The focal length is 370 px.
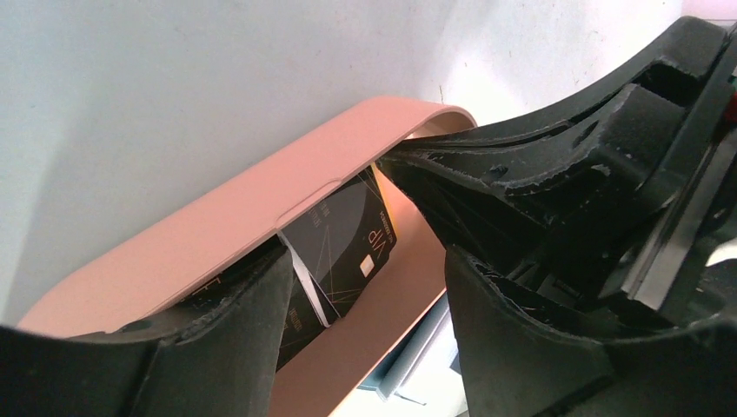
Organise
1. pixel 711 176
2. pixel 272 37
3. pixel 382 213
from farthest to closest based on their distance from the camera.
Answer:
pixel 382 213 > pixel 272 37 > pixel 711 176

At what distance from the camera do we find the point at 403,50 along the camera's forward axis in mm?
179

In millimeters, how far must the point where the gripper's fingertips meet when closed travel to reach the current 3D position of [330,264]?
29

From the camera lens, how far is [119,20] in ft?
0.320

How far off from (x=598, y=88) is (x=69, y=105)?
5.54 inches

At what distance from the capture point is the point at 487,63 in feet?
0.780

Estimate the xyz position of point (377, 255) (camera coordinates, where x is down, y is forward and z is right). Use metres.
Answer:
(0.024, 0.198, 0.004)

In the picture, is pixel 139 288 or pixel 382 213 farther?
pixel 382 213

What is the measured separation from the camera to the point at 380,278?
20.4 centimetres

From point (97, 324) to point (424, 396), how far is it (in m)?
0.295

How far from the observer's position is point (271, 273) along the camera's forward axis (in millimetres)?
119

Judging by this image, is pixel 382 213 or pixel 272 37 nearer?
pixel 272 37

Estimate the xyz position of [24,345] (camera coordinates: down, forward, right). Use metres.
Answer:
(0.014, 0.039, -0.036)

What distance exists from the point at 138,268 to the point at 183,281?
0.019 meters

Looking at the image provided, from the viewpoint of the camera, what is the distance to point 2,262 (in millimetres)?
97

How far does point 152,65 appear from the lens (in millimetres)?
106

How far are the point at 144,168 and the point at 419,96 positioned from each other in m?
0.136

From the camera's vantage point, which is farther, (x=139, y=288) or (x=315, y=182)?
(x=315, y=182)

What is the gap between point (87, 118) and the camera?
100mm

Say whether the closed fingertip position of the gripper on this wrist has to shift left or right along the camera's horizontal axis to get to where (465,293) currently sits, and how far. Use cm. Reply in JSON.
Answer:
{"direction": "right", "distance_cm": 3.1}

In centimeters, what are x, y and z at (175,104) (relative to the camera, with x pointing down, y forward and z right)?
(-3.2, 11.4, -6.0)

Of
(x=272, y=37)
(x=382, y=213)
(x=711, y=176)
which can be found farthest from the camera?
(x=382, y=213)

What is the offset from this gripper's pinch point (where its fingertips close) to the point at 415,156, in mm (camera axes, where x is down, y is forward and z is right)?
(-39, 0, 20)

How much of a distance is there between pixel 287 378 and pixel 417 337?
10.8 cm

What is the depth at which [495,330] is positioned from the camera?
0.088 m

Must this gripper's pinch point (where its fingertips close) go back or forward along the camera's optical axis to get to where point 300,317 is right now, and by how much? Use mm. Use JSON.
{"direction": "forward", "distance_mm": 19}

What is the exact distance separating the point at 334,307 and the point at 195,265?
96 millimetres
